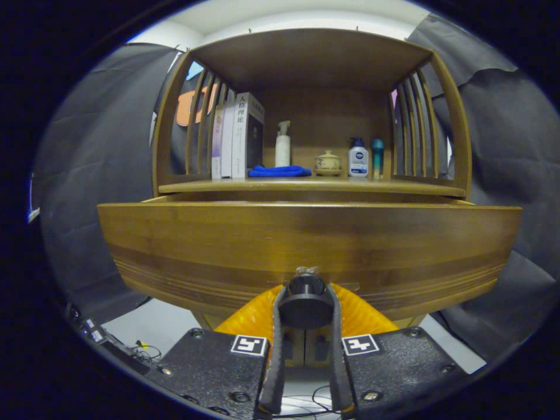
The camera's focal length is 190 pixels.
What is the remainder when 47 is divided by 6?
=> The remainder is 5, because 6 times 7 is 42.
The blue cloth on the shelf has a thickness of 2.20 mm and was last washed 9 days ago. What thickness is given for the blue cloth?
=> The blue cloth is given as 2.20 mm thick.
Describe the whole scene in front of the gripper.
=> A gripper with orange-yellow pads is in front of a wooden cabinet with a wide drawer front. On the open shelf above are some upright books, a blue cloth, a white spray bottle, a small decorated pot, a white and blue bottle and a slim teal container. Dark cloth hangs on both sides of the cabinet.
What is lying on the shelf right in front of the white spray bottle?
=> A blue cloth.
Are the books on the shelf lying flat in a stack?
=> No, they stand upright.
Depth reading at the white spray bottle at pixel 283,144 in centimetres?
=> Somewhere near 52.9 cm.
